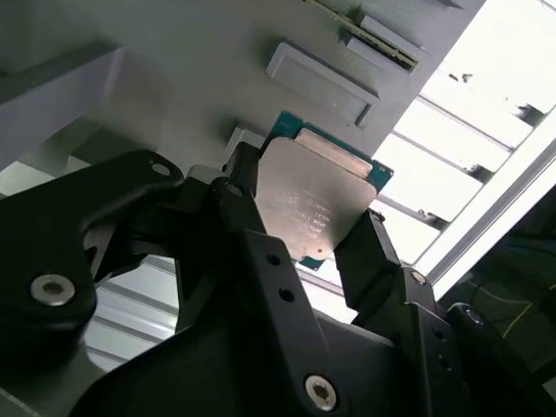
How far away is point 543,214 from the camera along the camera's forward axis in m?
1.162

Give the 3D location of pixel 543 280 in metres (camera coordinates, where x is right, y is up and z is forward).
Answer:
(0.864, -0.235, 1.299)

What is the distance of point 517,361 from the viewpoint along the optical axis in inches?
3.83

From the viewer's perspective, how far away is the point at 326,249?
0.154 meters

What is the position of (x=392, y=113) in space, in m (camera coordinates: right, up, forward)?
(0.061, 0.050, 0.214)

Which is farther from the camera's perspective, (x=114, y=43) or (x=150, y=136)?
(x=150, y=136)

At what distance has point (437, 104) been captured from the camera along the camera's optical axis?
0.219 metres

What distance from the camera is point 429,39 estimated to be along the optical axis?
194 millimetres

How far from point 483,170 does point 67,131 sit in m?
0.242

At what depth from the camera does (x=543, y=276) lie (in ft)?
4.227

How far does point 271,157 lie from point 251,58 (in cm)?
9.1

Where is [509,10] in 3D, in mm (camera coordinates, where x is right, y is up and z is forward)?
(111, 95, 194)

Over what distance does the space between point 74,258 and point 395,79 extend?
0.181m

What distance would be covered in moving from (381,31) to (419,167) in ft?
0.298

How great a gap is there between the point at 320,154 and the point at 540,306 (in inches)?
59.24

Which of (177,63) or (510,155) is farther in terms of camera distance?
(510,155)

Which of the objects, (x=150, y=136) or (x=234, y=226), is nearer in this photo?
(x=234, y=226)

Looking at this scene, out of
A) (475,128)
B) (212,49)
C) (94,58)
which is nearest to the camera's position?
(94,58)

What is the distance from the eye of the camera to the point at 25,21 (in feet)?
0.656

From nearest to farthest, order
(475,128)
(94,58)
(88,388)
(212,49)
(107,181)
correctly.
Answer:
(88,388)
(107,181)
(94,58)
(212,49)
(475,128)

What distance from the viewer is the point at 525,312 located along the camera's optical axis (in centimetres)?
138.3

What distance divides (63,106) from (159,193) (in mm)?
101

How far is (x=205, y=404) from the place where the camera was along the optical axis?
0.061 m
